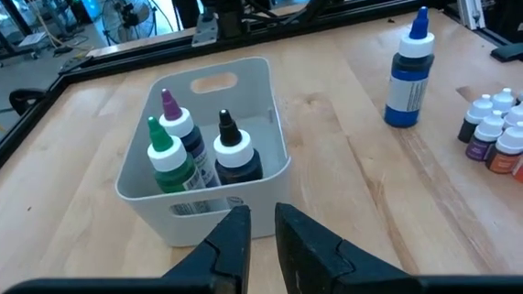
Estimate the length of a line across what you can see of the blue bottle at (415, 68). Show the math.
Actual span ≈ 3.4 cm
Edges: (392, 62), (429, 72)
Span in pixels = √((429 − 392)² + (72 − 62)²) = 38 px
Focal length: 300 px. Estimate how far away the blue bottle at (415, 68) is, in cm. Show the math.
Depth = focal length × actual span / span in pixels = 300 × 3.4 / 38 = 26.8 cm
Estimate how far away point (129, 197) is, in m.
0.236
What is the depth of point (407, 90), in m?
0.291
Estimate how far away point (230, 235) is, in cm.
7.8
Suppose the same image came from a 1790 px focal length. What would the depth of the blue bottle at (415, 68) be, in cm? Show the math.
Depth = focal length × actual span / span in pixels = 1790 × 3.4 / 38 = 160.2 cm
